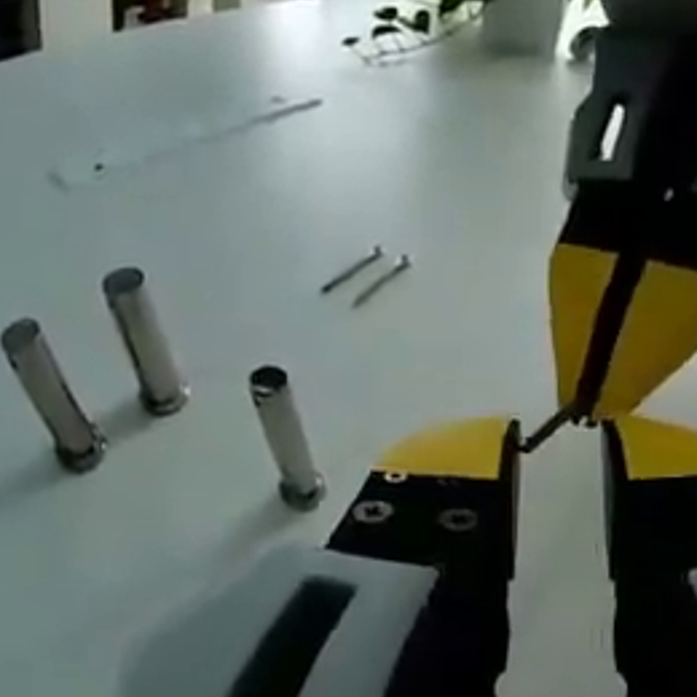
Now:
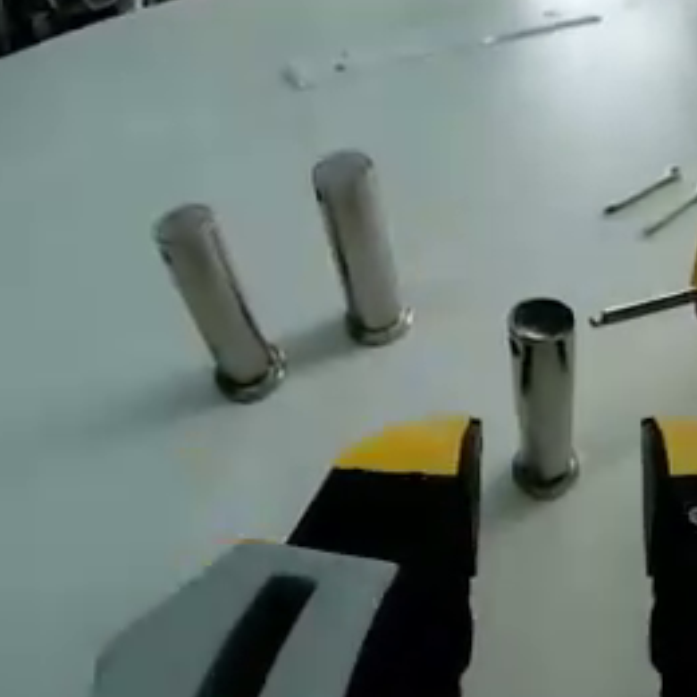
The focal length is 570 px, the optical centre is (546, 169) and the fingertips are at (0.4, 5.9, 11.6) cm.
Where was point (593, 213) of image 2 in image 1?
[317, 291]
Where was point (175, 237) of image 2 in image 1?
[16, 347]
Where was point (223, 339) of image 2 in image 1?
[60, 422]
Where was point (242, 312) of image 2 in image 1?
[69, 400]
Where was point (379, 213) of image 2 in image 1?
[154, 314]
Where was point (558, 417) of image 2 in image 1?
[296, 448]
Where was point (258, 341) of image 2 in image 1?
[83, 422]
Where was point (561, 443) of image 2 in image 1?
[305, 467]
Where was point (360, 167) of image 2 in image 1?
[136, 280]
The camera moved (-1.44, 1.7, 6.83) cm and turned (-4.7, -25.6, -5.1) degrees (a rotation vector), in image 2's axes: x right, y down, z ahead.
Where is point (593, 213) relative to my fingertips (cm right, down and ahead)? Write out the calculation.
In image 1: (317, 291)
Lens distortion: too large to triangulate
Depth by eye ≈ 25.7 cm
Right of the camera = (x − centre x) × depth ÷ focal length = (593 − 546) × 25.7 ÷ 570 = 2.1 cm
Down from the camera = (y − centre y) × depth ÷ focal length = (213 − 169) × 25.7 ÷ 570 = 2.0 cm
Offset = (right, down, depth) − fingertips = (2.1, 2.0, 25.7) − (0.4, 5.9, 11.6) = (1.7, -3.9, 14.1) cm
Is that point where the fingertips would close? no
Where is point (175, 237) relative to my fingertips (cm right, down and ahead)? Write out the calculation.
In image 1: (16, 347)
Lens distortion: too large to triangulate
Depth by eye ≈ 13.1 cm
Right of the camera ≈ -10.1 cm
Down from the camera ≈ 1.9 cm
Offset = (right, down, depth) − fingertips = (-10.1, 1.9, 13.1) − (0.4, 5.9, 11.6) = (-10.5, -4.0, 1.5) cm
Is that point where the fingertips would close? no
